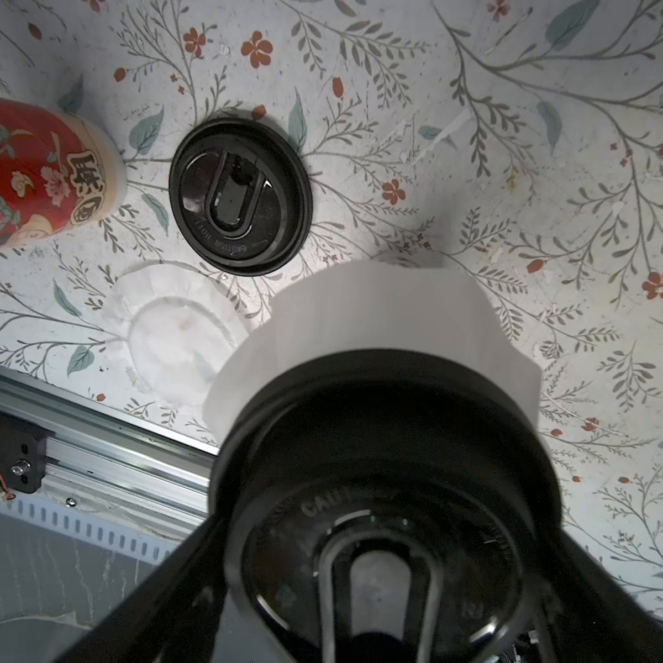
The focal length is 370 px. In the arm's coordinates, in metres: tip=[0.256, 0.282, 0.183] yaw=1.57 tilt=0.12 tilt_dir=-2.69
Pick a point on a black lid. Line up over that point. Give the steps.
Black lid: pixel (239, 187)
Where the gripper would land: (385, 537)
Error right in the picture ≈ -0.095 m
Error up in the picture ≈ 0.076 m
Picture right, in the arm's axes = (cos(yaw), sin(yaw)) = (cos(1.57), sin(1.57)) = (0.001, 1.000)
Picture up, in the arm's axes = (-sin(yaw), cos(yaw)) = (-1.000, 0.001)
Move = error right * picture right + error up * picture up = -0.095 * (0.001, 1.000) + 0.076 * (-1.000, 0.001) = (-0.076, -0.095) m
Goal = tip + move = (0.256, 0.282) + (-0.076, -0.095) = (0.180, 0.187) m
Length of the move = sqrt((-0.076)^2 + (-0.095)^2) = 0.122 m
Lined up before the move (within 0.02 m)? 0.122 >= 0.02, so no
